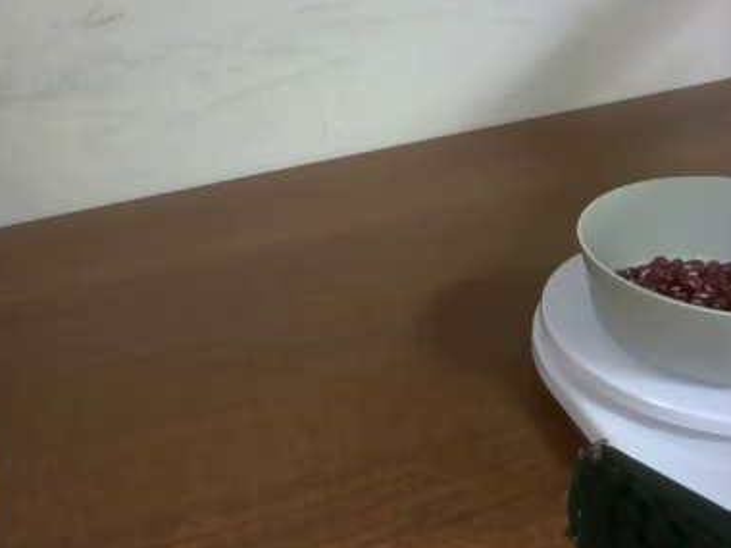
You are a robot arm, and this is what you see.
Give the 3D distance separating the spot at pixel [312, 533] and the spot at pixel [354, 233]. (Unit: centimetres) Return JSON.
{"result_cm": 26.4}
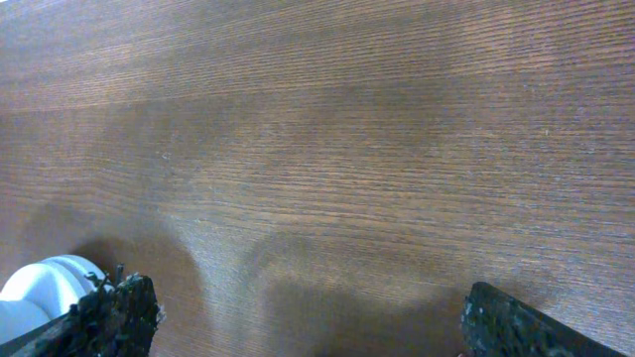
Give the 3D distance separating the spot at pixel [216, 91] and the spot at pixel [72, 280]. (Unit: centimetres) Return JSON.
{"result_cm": 20.1}
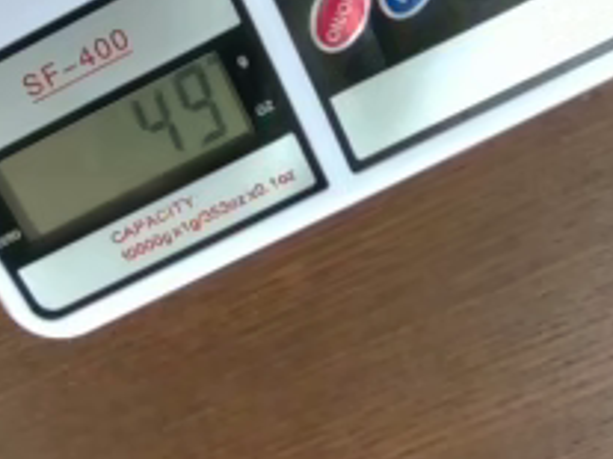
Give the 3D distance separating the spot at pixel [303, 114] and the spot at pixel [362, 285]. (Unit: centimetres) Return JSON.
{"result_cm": 4.8}
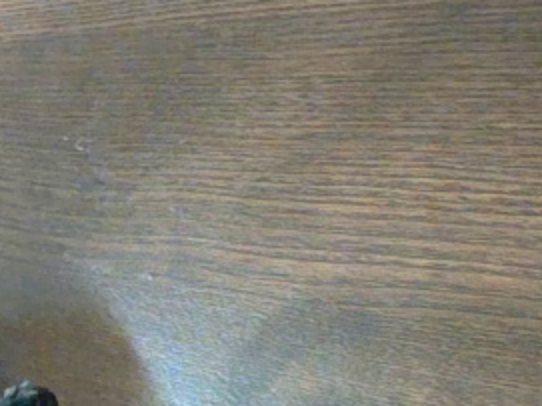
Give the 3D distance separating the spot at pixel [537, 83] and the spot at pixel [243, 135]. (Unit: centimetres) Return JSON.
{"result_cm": 11.2}
